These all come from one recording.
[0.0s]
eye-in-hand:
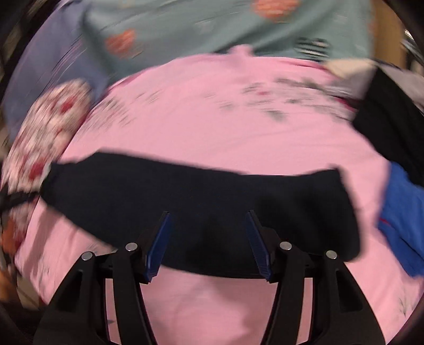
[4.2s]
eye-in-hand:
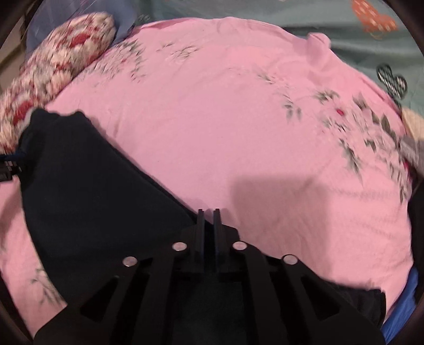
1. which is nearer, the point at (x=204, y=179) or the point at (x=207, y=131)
the point at (x=204, y=179)
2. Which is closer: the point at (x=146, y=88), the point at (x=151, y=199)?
the point at (x=151, y=199)
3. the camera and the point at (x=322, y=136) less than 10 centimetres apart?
no
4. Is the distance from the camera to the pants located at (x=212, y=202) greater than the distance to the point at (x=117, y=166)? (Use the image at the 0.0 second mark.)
no
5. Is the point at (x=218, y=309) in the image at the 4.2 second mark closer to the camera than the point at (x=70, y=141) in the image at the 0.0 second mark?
yes
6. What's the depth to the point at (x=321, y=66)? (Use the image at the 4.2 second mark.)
about 21.4 centimetres
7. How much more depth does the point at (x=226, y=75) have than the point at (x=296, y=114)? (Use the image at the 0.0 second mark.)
about 11.3 centimetres
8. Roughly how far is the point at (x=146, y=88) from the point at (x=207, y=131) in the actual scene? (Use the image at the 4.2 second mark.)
about 14.5 centimetres
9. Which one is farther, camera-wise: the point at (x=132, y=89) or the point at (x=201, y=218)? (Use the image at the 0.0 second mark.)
the point at (x=132, y=89)
